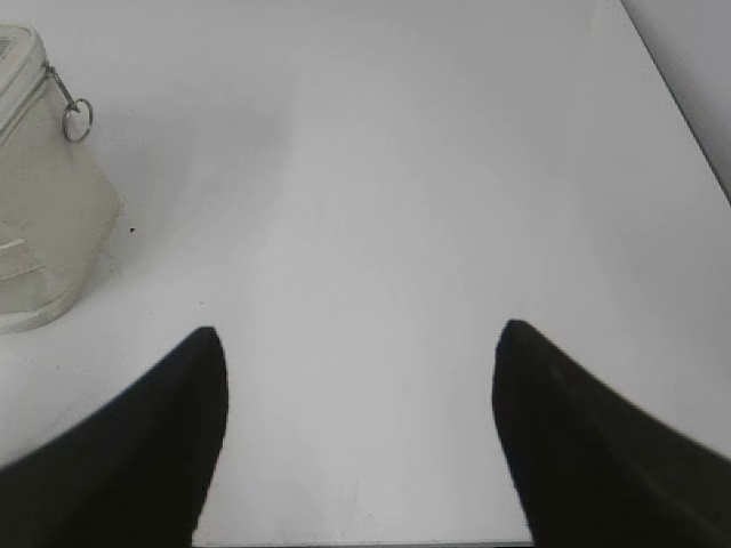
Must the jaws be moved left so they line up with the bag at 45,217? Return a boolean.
True
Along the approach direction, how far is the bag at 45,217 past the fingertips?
22 centimetres ahead.
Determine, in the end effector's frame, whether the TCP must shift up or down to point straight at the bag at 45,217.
The gripper should go down.
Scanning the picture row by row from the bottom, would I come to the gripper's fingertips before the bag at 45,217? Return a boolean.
True.
